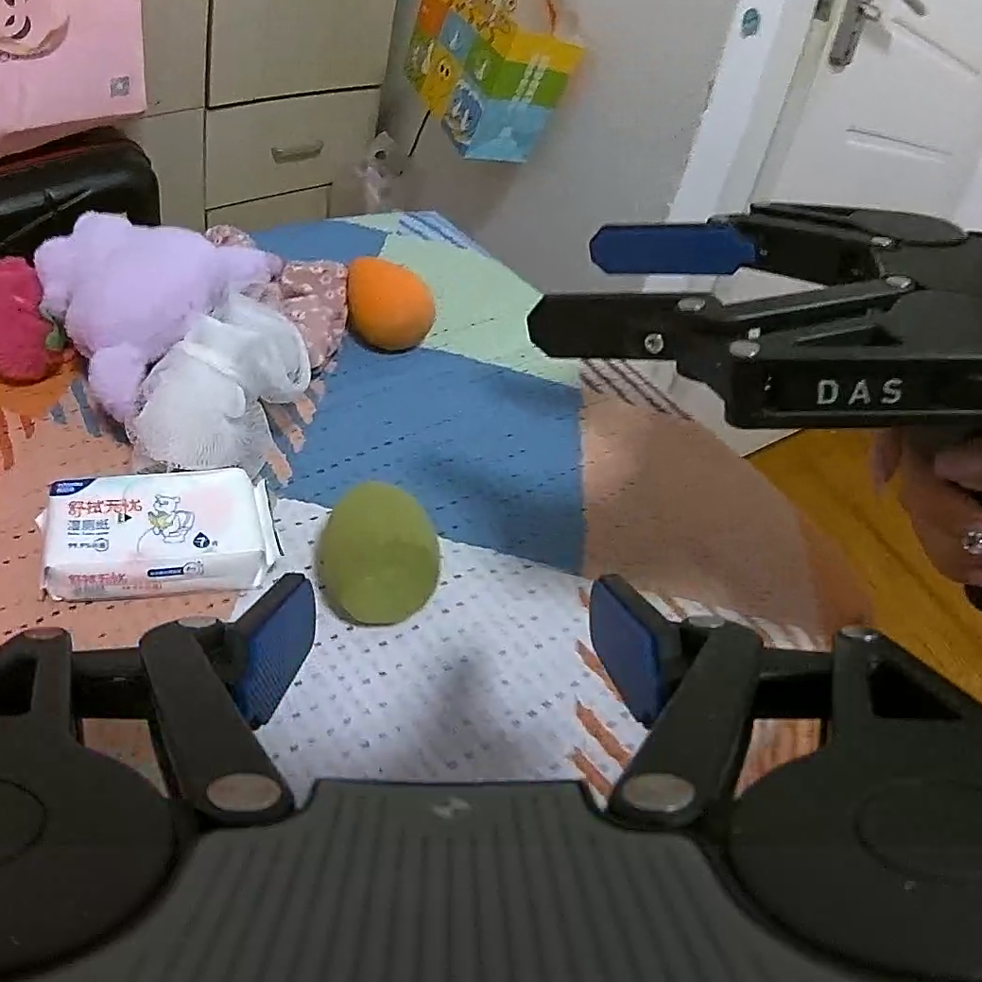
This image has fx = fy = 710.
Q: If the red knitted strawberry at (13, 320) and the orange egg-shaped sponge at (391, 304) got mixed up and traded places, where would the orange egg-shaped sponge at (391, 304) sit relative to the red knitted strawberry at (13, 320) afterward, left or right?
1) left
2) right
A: 1)
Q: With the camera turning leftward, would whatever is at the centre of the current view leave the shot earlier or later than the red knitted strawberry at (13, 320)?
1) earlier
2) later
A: 1)
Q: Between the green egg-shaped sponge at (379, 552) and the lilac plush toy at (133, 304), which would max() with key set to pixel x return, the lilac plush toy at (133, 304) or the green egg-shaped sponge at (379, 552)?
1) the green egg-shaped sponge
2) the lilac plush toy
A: 1)
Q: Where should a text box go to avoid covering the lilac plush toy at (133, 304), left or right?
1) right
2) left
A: 1)
